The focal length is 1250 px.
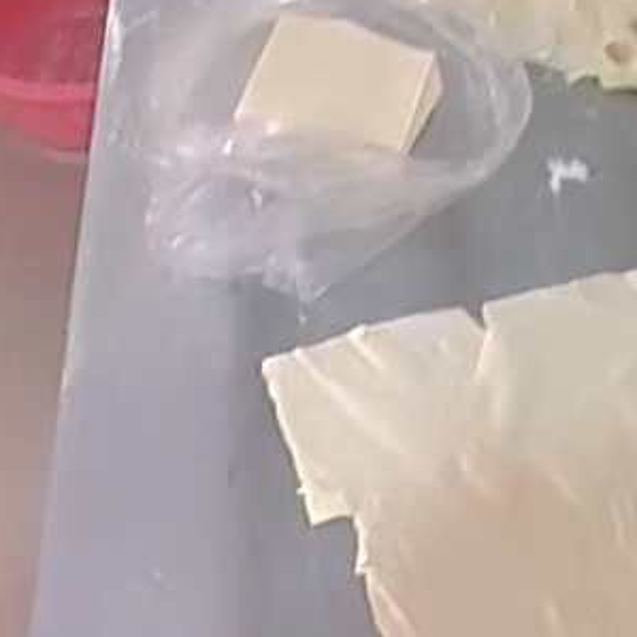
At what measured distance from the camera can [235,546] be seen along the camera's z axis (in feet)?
1.81

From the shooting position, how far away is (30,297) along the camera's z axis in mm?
1548

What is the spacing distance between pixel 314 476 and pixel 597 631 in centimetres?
13.7

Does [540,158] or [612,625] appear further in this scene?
[540,158]

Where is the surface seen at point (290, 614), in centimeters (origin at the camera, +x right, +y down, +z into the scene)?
(-1.1, 12.3, 53.3)

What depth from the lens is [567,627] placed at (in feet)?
1.71

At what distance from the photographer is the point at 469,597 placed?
0.53 m

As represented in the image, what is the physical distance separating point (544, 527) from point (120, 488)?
188mm

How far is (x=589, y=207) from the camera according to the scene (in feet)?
2.16

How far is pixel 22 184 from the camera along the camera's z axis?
161.9 centimetres

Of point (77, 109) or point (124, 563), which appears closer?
point (124, 563)

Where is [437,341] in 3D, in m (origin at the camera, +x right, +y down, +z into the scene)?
(0.058, 0.011, 0.606)

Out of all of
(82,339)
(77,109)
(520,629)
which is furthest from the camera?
(77,109)

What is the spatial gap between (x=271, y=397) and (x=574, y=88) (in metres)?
0.27

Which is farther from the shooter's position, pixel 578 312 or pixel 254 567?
pixel 578 312

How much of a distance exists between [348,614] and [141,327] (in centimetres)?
17.7

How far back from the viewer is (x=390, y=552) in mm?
543

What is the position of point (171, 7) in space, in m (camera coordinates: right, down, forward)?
(-0.088, -0.187, 0.746)

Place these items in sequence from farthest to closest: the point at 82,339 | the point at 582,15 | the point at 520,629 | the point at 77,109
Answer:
the point at 77,109 → the point at 582,15 → the point at 82,339 → the point at 520,629

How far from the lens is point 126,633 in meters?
0.53

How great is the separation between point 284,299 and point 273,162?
8.3cm

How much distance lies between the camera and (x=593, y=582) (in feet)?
1.74

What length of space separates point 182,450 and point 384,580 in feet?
0.36
